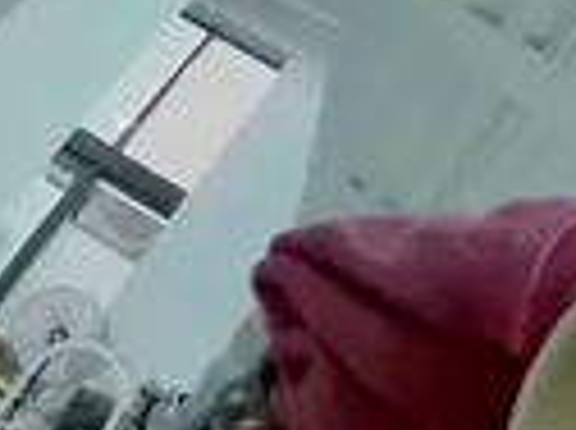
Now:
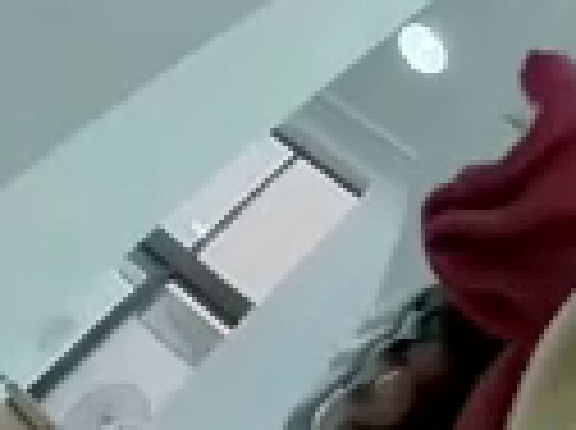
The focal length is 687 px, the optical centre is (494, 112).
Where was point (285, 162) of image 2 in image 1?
[200, 43]
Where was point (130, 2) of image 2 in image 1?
out of view
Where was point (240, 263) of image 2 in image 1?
[166, 152]
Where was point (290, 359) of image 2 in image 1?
[230, 241]
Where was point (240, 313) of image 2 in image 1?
[173, 202]
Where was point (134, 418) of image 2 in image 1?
[85, 321]
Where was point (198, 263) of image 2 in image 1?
[124, 157]
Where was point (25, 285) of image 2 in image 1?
out of view
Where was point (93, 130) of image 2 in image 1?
out of view
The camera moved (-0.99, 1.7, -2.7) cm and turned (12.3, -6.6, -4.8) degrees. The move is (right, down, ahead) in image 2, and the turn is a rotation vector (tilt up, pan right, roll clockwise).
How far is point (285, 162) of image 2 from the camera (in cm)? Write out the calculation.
Match in image 1: (200, 43)
Lens distortion: too large to triangulate
Estimated depth: about 699.5 cm
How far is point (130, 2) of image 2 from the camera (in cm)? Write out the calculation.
Match in image 1: out of view, so can't triangulate
Estimated depth: about 56.7 cm
